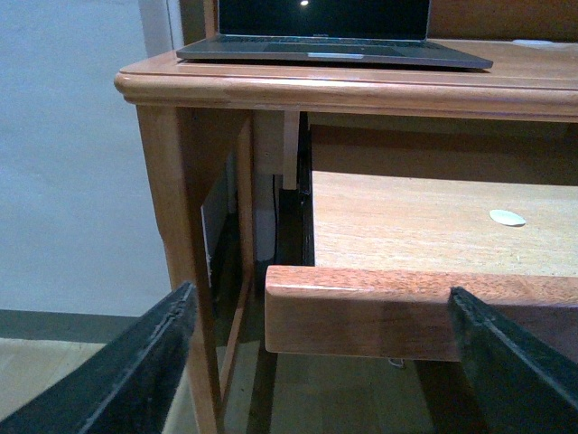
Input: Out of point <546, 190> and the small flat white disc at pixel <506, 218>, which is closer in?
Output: I'd say the small flat white disc at pixel <506, 218>.
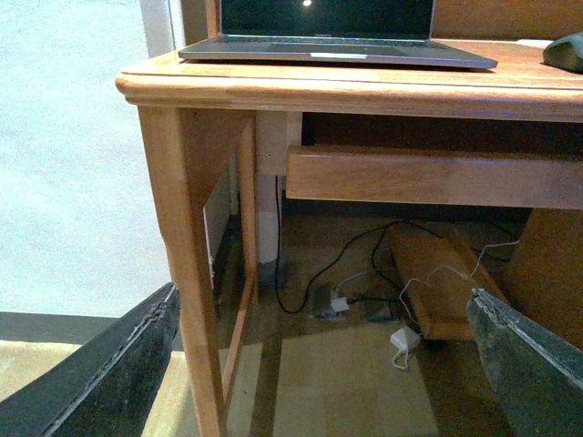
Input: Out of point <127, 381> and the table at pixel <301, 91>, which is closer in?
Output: I'd say point <127, 381>.
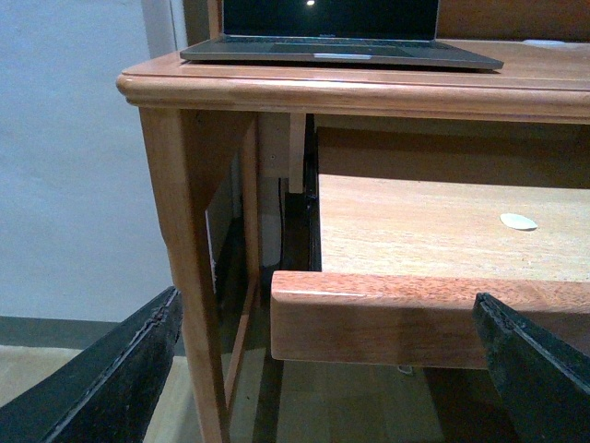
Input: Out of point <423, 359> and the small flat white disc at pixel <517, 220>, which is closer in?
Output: I'd say point <423, 359>.
